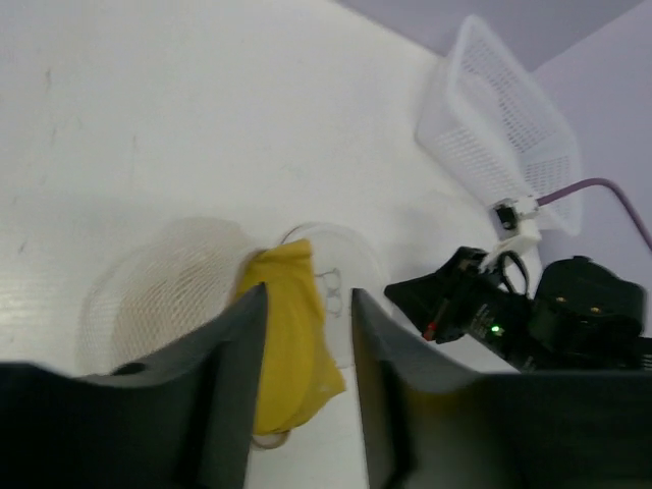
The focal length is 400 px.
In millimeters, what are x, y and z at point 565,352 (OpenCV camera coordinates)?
(186, 81, 304)

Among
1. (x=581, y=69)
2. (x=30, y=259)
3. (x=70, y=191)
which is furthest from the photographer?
(x=581, y=69)

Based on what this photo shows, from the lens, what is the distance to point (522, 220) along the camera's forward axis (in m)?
0.37

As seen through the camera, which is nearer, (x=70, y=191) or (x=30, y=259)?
(x=30, y=259)

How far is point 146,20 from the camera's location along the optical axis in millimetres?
419

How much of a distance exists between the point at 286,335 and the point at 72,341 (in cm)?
16.9

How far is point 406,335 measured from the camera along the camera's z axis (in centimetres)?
9.6

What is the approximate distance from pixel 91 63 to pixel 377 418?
1.409 feet

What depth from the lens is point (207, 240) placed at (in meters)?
0.39

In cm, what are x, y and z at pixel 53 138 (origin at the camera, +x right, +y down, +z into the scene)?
(-23.2, -9.3, 33.7)

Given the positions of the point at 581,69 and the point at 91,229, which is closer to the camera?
the point at 91,229

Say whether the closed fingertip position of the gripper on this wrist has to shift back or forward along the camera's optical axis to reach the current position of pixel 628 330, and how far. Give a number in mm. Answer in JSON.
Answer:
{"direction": "forward", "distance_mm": 125}

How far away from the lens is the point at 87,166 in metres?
0.35

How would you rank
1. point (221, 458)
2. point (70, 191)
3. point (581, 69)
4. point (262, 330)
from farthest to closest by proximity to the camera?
point (581, 69) → point (70, 191) → point (262, 330) → point (221, 458)

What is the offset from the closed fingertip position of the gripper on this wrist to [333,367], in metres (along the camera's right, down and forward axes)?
(0.013, 0.082, 0.183)

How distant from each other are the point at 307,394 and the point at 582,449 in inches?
11.62

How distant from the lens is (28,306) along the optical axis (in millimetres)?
297

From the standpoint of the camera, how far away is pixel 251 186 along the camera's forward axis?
17.26 inches

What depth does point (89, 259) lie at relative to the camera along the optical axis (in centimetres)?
32.9

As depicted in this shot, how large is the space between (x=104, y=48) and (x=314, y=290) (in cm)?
31.7

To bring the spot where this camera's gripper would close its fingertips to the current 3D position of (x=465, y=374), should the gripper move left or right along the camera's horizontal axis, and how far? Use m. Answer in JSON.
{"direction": "right", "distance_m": 0.031}

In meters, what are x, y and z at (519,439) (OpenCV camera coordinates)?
(0.015, 0.015, 0.030)

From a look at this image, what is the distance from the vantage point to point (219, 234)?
15.83 inches

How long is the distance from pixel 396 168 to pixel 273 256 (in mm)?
356

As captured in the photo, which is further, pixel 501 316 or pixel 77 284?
pixel 501 316

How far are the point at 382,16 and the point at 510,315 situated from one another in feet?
1.81

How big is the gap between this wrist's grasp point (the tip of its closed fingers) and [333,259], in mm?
325
